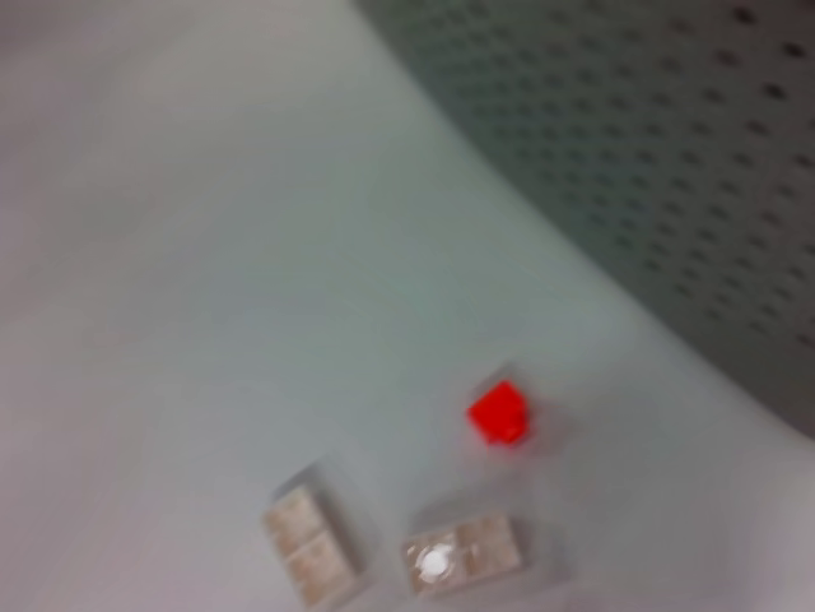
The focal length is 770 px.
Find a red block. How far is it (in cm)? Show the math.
Location: (497, 415)
Edge pixels: (486, 394), (520, 439)
Size in pixels = sqrt((520 - 486)^2 + (439 - 394)^2) = 56 px
Actual size: about 1.7 cm
Depth = focal length * actual size / size in pixels = 770 * 1.7 / 56 = 23.4 cm
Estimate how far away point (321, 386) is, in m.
0.257
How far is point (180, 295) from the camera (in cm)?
27.8
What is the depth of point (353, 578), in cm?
23.1
